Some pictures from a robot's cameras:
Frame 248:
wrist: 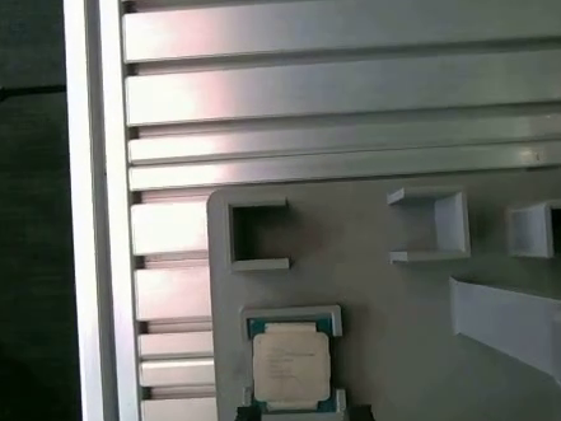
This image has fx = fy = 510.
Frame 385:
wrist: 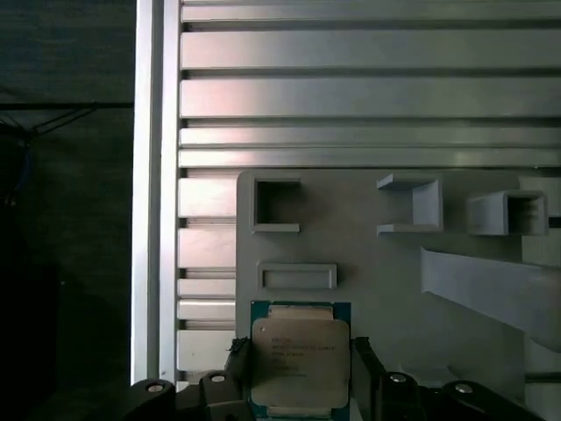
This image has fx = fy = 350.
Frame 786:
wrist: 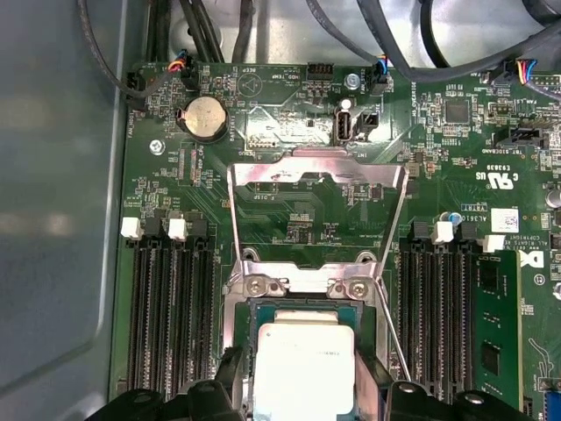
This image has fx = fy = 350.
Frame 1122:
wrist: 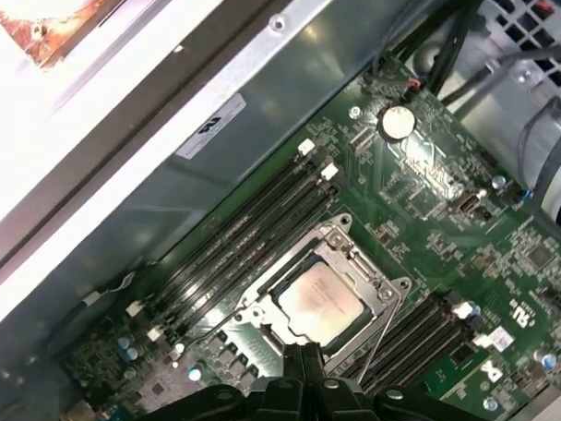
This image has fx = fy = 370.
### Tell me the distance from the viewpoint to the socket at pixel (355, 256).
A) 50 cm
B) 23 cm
B)

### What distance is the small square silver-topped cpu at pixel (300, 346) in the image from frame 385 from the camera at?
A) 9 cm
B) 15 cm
B)

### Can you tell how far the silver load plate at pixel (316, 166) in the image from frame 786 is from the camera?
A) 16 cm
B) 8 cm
A)

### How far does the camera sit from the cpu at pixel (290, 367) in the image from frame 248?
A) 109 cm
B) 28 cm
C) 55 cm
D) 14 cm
B)

